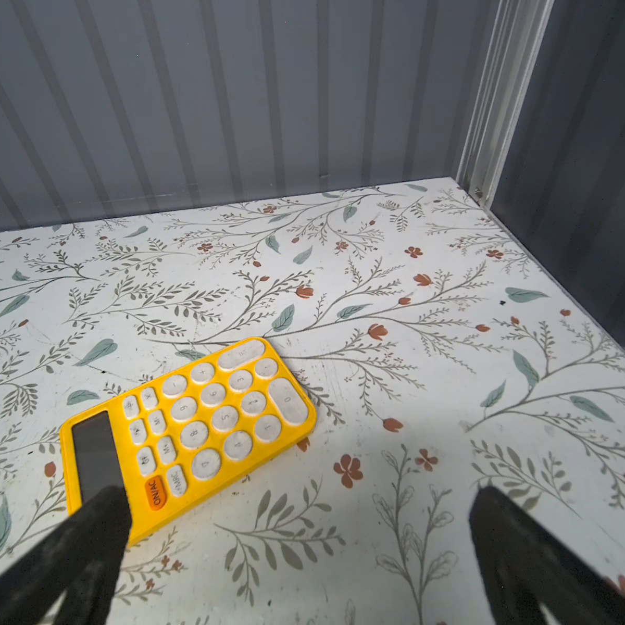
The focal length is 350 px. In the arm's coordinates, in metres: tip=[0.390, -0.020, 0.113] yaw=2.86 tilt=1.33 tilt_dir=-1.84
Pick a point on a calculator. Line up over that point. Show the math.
Calculator: pixel (192, 428)
Going straight down, the gripper lands at: (307, 602)
Gap right in the image ≈ -0.067 m
Gap up in the image ≈ 0.076 m
Image right, in the arm's axes = (cos(yaw), sin(yaw)) = (cos(2.86), sin(2.86)) = (-0.961, 0.278)
Image up, in the arm's axes = (-sin(yaw), cos(yaw)) = (-0.278, -0.961)
Move = gap right * image right + gap up * image up = -0.067 * (-0.961, 0.278) + 0.076 * (-0.278, -0.961) = (0.043, -0.092) m
Target = tip + move = (0.390, -0.020) + (0.043, -0.092) = (0.433, -0.112) m
Distance to move = sqrt(0.043^2 + (-0.092)^2) = 0.102 m
Lined up before moving (within 0.02 m)? 0.102 >= 0.02, so no
